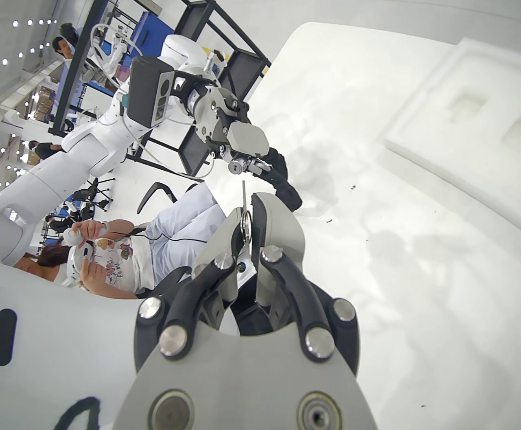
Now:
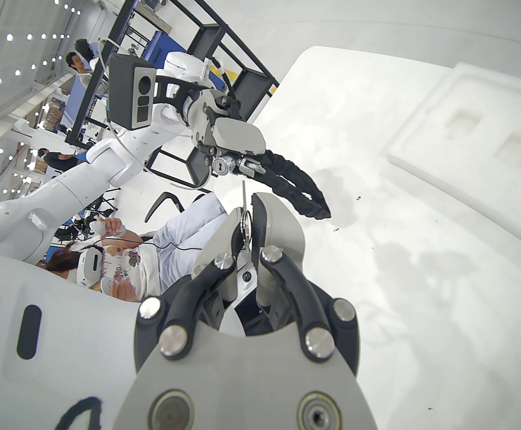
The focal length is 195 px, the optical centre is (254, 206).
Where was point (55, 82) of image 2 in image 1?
[43, 70]
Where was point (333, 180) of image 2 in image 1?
[327, 167]
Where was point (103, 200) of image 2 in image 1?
[98, 191]
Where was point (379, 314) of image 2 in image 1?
[372, 302]
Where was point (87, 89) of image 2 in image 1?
[68, 72]
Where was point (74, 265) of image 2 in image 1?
[64, 260]
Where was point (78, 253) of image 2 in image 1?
[68, 247]
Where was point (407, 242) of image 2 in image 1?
[402, 232]
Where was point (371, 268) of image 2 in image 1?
[365, 258]
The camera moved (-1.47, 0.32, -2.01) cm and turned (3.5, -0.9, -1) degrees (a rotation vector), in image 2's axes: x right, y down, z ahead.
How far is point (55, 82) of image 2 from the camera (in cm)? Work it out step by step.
Match in image 1: (43, 70)
Lens distortion: too large to triangulate
Depth by eye ≈ 423.7 cm
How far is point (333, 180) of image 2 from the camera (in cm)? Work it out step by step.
Match in image 1: (327, 167)
Lens distortion: small
Corrected for the turn = (327, 167) rotated by (-3.5, 0.9, 1) degrees = (330, 180)
Parallax in x = 330 − 333 = -3 px, too small to triangulate
Depth by eye ≈ 46.3 cm
